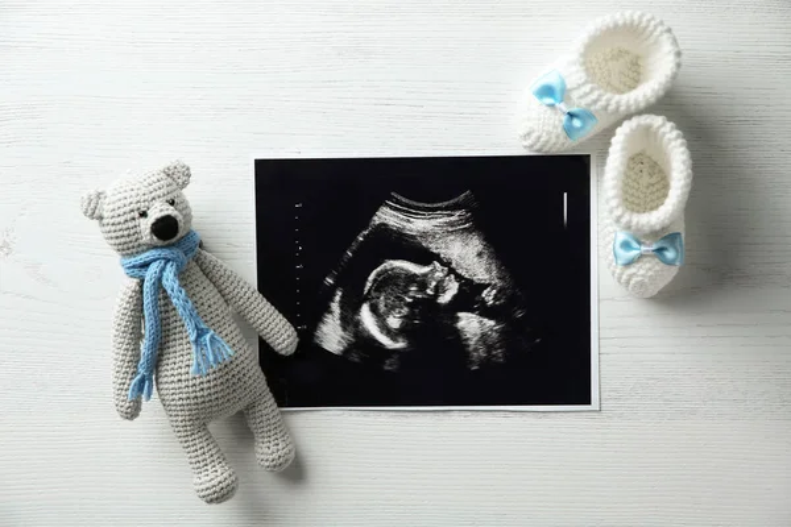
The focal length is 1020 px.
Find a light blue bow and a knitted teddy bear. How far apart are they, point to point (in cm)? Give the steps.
Light blue bow: at (555, 99), depth ≈ 52.0 cm
Knitted teddy bear: at (187, 328), depth ≈ 50.4 cm
Difference in the image plane ≈ 21.9 cm
Depth difference = 52.0 - 50.4 = 1.6 cm
Total distance = sqrt(difference in the image plane^2 + depth difference^2) = sqrt(21.9^2 + 1.6^2) = 22.0 cm
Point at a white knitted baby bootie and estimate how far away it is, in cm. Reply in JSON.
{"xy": [646, 203], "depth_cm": 52.8}
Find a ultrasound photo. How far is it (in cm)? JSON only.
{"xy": [430, 282], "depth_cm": 55.0}
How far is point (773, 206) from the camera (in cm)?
54.8
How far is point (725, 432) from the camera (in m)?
0.556
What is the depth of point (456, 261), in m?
0.548
